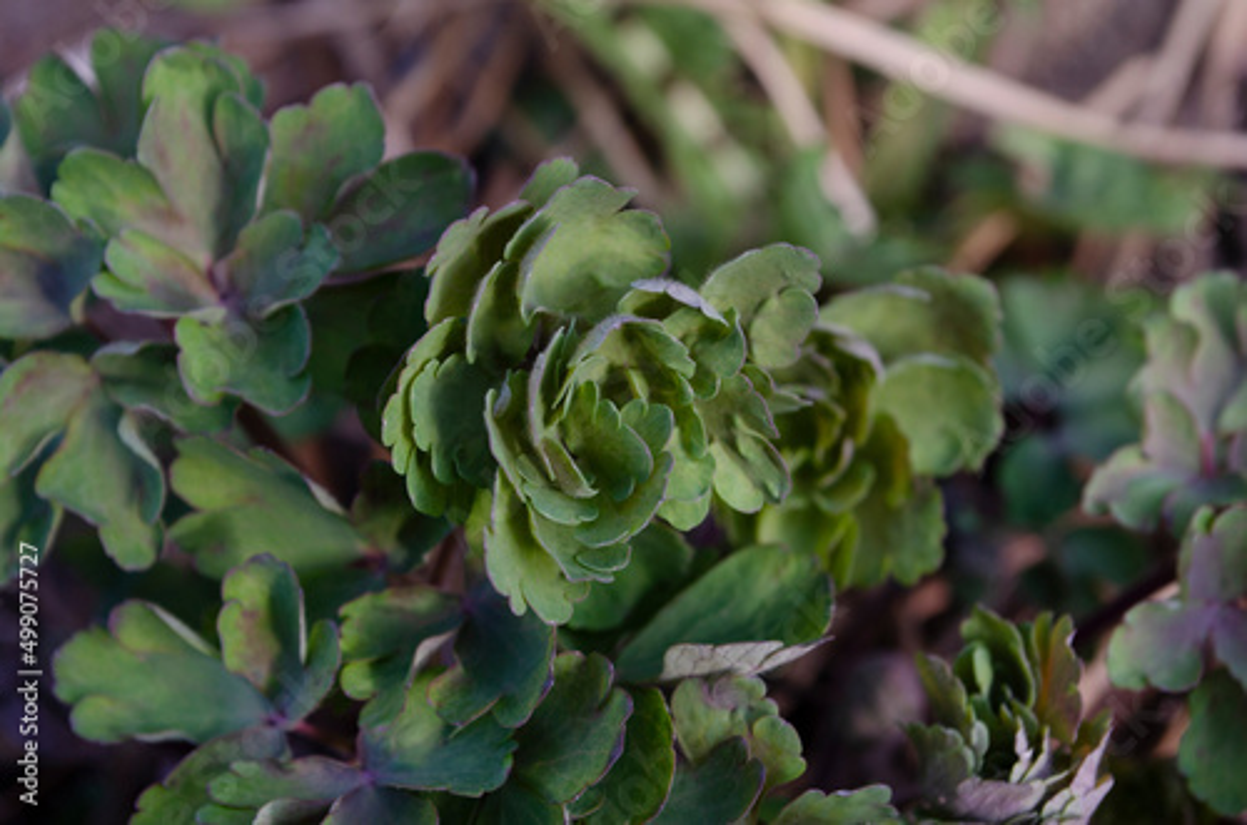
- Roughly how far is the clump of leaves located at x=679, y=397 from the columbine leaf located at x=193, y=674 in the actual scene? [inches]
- 3.2 in
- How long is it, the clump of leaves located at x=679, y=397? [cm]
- 7.8 cm
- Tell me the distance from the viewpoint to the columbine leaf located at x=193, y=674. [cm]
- 24.4 cm
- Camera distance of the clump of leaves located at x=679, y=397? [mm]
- 222 mm
